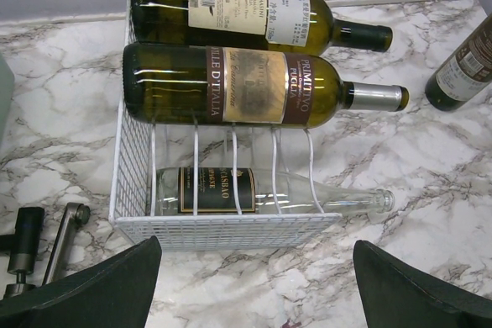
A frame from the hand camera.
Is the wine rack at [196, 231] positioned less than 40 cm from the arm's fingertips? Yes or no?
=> Yes
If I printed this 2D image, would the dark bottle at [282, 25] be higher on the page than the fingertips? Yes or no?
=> Yes
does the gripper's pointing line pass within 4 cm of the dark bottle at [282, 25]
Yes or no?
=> Yes
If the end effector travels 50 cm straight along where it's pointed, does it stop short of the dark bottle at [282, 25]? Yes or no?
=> No
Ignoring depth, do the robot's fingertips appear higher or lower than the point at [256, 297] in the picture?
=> Higher
